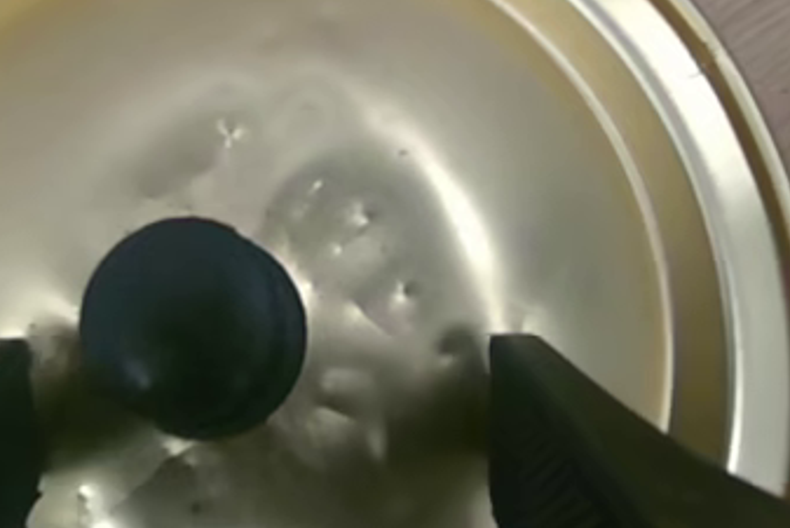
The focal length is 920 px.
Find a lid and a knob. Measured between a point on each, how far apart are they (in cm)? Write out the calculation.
Lid: pixel (296, 34), depth ≈ 14.2 cm
Knob: pixel (193, 325), depth ≈ 10.4 cm
Difference across the image ≈ 3.9 cm
Depth difference = 14.2 − 10.4 = 3.8 cm
Straight-line distance = √(difference across the image² + depth difference²) = √(3.9² + 3.8²) = 5.4 cm
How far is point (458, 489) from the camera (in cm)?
12.5
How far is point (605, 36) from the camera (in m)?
0.14
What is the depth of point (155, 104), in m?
0.14
